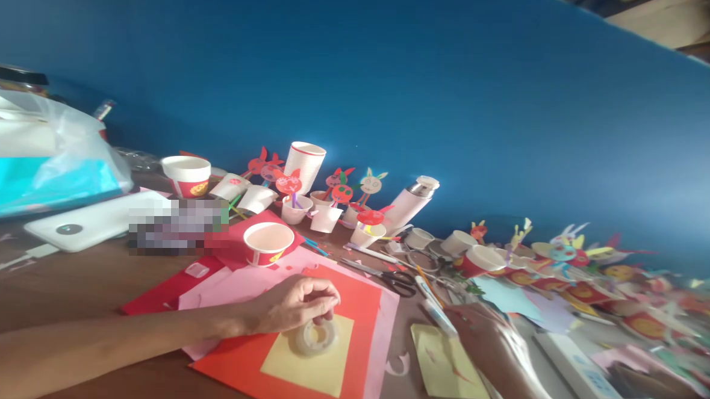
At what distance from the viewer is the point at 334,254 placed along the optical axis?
405 millimetres

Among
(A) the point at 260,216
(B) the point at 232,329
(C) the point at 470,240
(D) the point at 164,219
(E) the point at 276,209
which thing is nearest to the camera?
(B) the point at 232,329

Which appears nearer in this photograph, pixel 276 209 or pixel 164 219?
pixel 164 219

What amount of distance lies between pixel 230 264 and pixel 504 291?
0.62 m

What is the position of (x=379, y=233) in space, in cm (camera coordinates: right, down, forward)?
(5.4, 10.1, 43.1)

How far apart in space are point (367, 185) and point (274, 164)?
237mm

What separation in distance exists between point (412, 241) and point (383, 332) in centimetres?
27.6

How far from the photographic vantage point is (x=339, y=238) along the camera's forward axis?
1.513 ft

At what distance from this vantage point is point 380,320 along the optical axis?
0.31 m

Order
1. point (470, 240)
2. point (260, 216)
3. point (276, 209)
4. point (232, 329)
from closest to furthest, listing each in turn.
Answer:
point (232, 329) < point (260, 216) < point (276, 209) < point (470, 240)

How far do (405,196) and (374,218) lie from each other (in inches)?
3.95

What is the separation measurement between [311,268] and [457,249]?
1.384ft

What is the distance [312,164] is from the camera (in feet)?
1.32

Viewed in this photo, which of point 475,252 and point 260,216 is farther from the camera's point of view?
point 475,252

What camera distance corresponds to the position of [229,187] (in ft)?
1.30

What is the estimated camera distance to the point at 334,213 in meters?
0.43

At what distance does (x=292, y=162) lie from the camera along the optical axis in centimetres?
38.7

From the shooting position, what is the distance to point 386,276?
0.40 m

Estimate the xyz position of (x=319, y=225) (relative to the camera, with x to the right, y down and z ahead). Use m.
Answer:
(-0.082, 0.078, 0.421)

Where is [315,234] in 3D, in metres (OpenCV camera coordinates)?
(-0.096, 0.111, 0.441)

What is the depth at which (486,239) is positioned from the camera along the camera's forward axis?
590 millimetres

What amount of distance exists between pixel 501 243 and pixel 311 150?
648mm
